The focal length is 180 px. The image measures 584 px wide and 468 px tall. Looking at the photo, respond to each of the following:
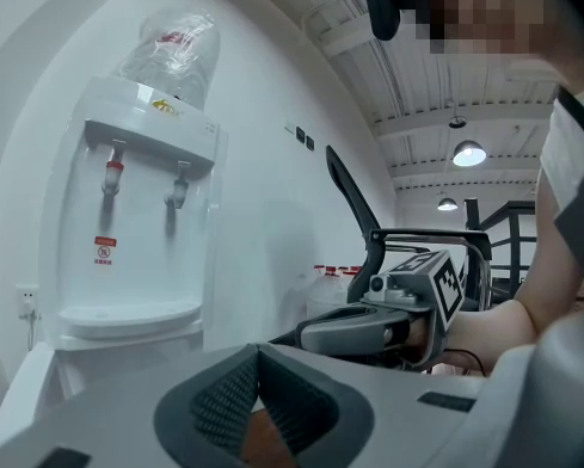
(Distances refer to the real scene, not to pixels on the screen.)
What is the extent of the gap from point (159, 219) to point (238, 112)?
755mm

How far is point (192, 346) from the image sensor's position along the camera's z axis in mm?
311

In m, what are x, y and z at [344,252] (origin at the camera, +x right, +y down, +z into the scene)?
(0.490, 0.166, 1.670)

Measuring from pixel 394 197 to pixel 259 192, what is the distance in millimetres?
4483

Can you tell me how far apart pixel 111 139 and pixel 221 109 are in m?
0.649

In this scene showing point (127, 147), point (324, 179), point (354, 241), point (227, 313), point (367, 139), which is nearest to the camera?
point (127, 147)

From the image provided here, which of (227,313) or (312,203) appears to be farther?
(312,203)

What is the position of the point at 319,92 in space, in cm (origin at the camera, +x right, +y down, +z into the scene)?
(30.7, -135.4, 153.2)

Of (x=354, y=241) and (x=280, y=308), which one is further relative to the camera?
(x=354, y=241)

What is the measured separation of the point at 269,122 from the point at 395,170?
431.9 centimetres

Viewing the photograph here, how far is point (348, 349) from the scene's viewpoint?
13.7 centimetres

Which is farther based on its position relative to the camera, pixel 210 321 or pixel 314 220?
pixel 314 220

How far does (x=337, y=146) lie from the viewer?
1688mm

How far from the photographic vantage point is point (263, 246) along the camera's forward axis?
0.865 metres

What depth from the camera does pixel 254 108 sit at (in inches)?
33.98

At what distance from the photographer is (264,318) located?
84.9 cm

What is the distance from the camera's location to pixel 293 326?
103.7cm

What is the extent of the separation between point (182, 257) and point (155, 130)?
0.781 ft

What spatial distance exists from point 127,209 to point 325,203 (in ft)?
4.282

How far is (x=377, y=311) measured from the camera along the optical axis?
0.564 feet

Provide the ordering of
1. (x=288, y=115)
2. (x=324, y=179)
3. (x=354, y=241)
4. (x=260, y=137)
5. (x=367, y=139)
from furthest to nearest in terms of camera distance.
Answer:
1. (x=367, y=139)
2. (x=354, y=241)
3. (x=324, y=179)
4. (x=288, y=115)
5. (x=260, y=137)

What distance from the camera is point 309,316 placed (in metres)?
1.048

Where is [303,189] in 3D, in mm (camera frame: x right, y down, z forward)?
(81, -292, 1176)
